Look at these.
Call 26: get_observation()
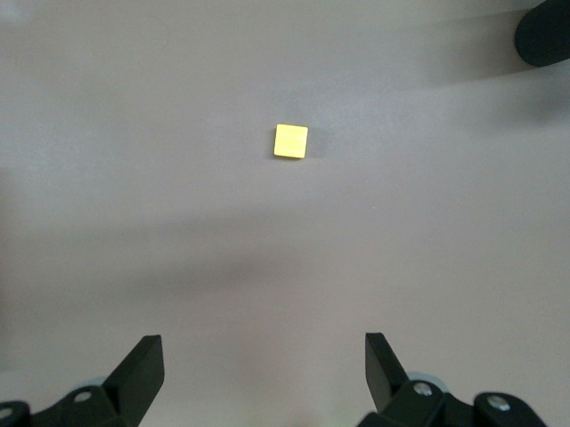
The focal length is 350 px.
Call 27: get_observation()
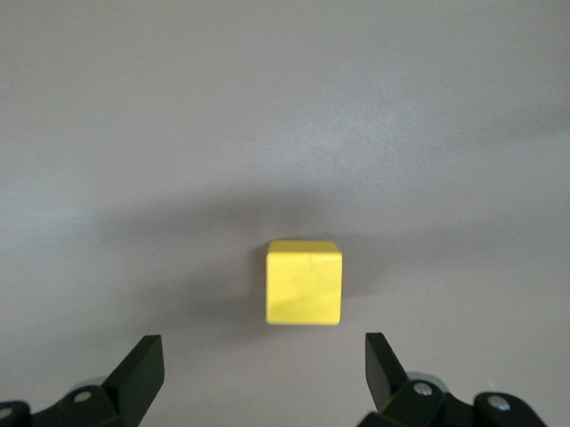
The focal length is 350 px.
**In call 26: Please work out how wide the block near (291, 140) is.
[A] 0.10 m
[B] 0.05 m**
[B] 0.05 m

